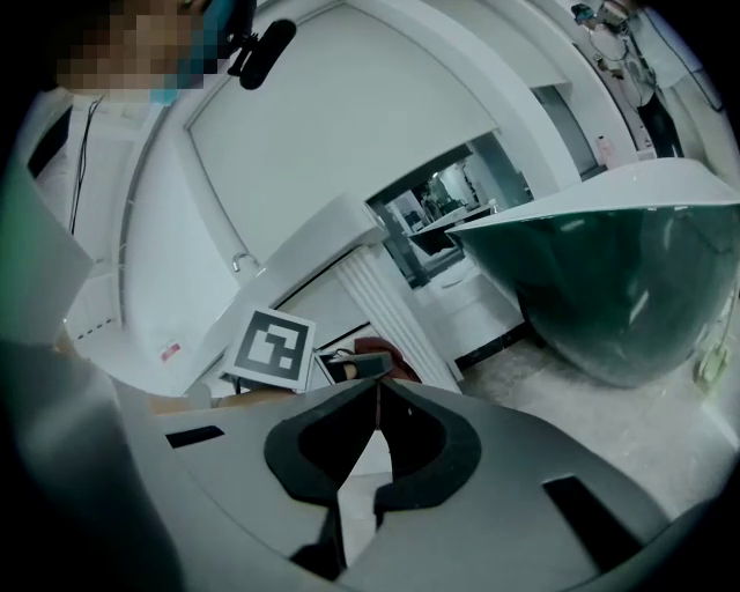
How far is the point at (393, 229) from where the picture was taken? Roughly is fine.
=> 85 cm
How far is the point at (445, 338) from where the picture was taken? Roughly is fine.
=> 73 cm
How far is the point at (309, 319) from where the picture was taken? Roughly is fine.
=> 24 cm
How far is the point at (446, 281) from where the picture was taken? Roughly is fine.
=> 74 cm
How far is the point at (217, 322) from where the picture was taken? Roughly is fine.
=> 21 cm
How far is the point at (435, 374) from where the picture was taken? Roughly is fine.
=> 26 cm
